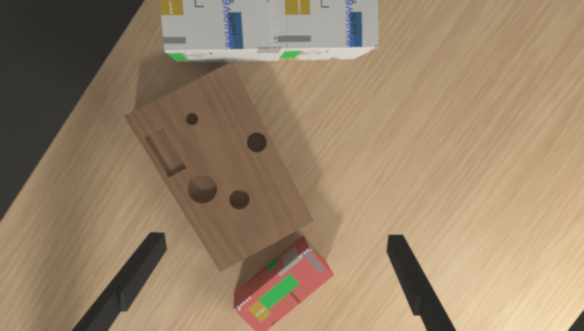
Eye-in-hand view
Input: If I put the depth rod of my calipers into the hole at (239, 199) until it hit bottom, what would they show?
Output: About 0.5 in.
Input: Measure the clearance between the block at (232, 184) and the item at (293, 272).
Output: About 1.0 in.
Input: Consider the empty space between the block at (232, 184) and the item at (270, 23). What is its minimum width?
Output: About 0.2 in.
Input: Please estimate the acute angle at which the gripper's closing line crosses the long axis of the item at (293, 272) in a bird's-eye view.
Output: About 39°.
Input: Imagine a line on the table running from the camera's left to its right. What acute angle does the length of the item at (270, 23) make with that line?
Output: About 2°.
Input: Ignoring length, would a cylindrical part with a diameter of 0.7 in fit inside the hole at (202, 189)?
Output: Yes.
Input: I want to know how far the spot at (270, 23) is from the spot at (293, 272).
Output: About 11.7 in.
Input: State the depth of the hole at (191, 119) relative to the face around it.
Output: About 0.3 in.
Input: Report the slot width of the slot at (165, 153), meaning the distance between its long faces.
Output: About 0.9 in.
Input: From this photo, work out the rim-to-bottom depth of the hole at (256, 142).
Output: About 0.5 in.
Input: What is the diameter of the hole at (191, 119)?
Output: About 0.6 in.
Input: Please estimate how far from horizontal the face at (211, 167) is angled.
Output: About 0°.
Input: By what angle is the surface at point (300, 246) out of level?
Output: About 90°.
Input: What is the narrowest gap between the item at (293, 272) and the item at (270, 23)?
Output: About 9.3 in.
